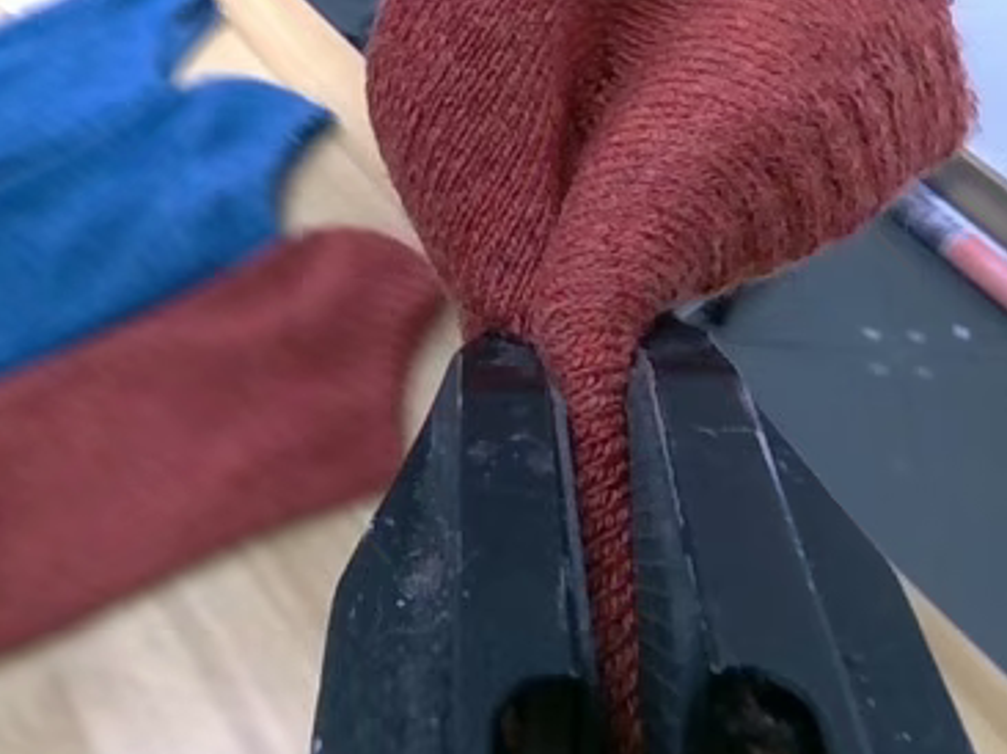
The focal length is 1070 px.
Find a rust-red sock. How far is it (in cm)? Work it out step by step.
Pixel: (232, 414)
Edges: (58, 356), (162, 577)
Size in the image = √((162 − 58)² + (577 − 356)²) = 244 px
Physical size ≈ 7.1 cm
Depth = focal length × physical size / size in the image = 1070 × 7.1 / 244 = 31.1 cm
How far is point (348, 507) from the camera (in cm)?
30.2
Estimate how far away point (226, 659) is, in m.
0.28
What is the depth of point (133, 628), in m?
0.28
